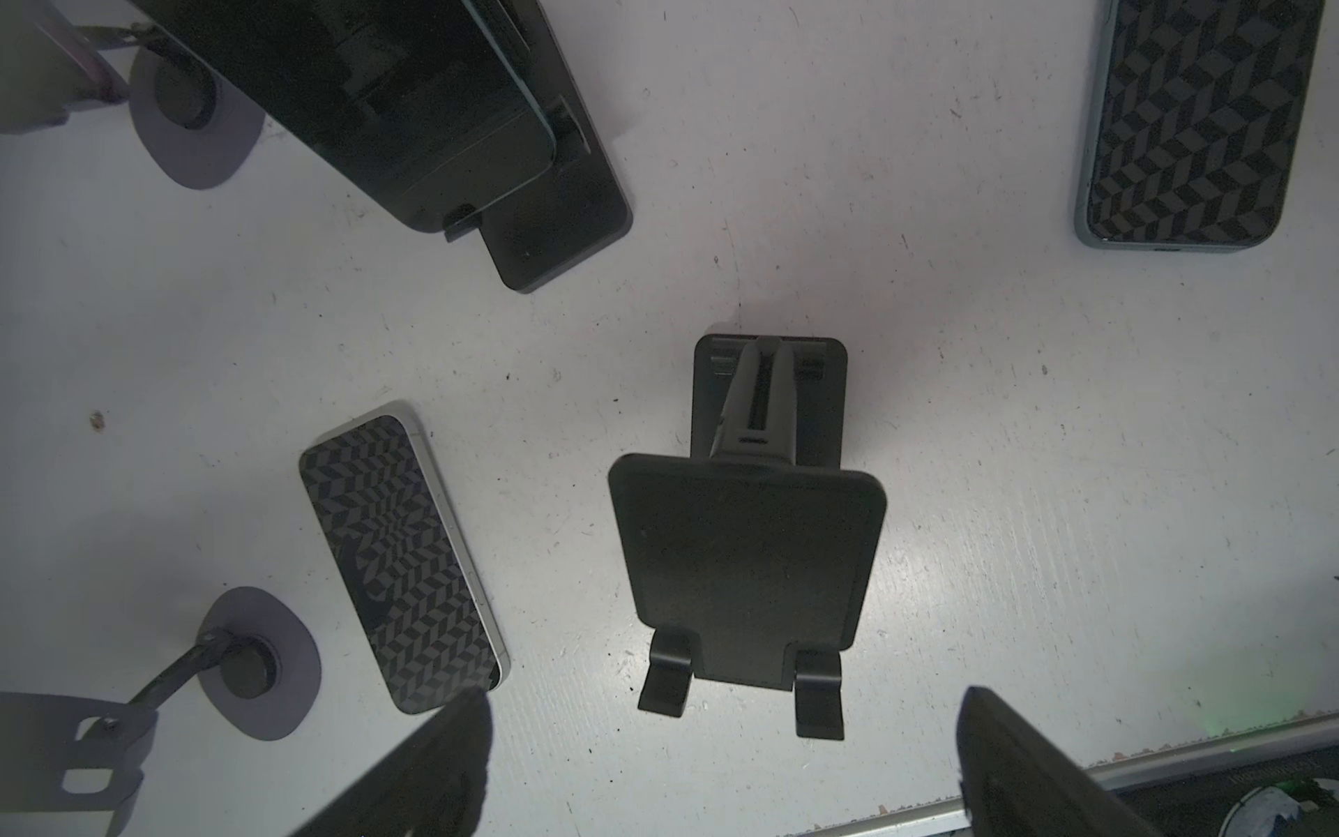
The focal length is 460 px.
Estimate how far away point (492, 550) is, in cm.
25.6
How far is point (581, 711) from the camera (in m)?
0.256
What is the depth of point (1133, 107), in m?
0.183
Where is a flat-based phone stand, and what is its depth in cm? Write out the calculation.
Pixel: (750, 524)
Edges: (614, 506), (876, 547)
Size in the image = √((876 − 614)² + (547 − 506)²) = 265 px
Physical size ≈ 6.9 cm
Distance = focal length × physical size / size in the image = 460 × 6.9 / 265 = 12.0 cm
